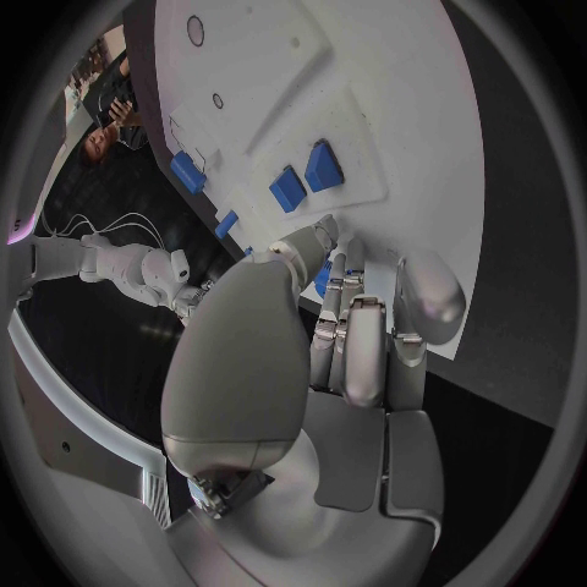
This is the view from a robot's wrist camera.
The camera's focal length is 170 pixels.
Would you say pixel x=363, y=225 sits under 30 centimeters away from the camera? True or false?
True.
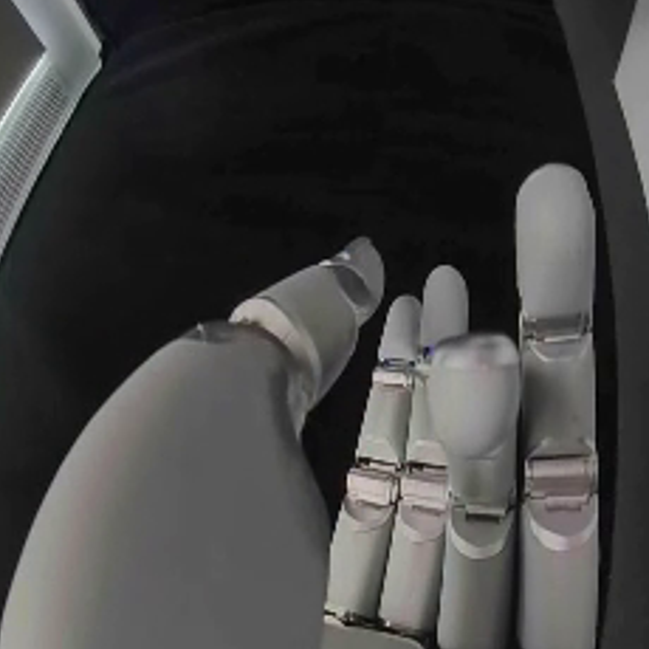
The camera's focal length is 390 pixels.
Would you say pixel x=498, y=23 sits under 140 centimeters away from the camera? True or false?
True.
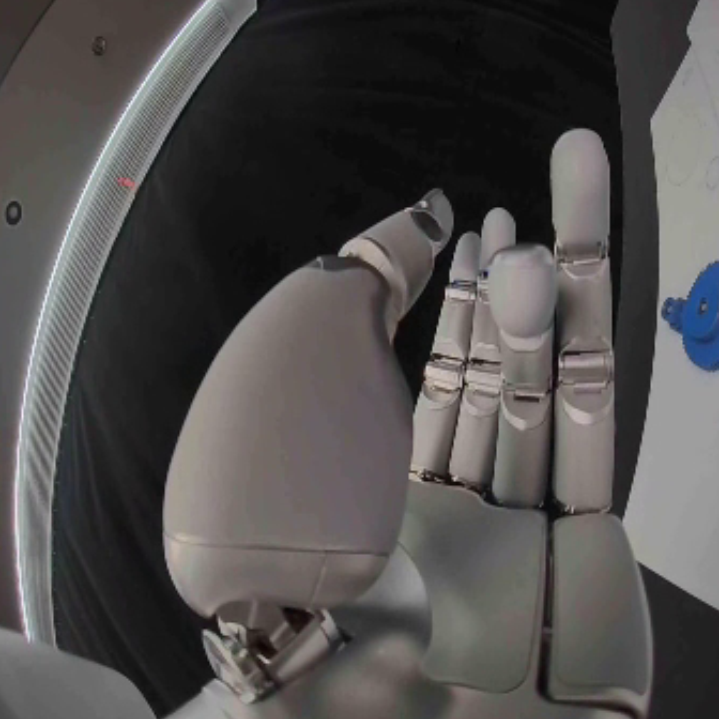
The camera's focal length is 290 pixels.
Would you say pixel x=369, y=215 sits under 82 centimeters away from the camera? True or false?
True.
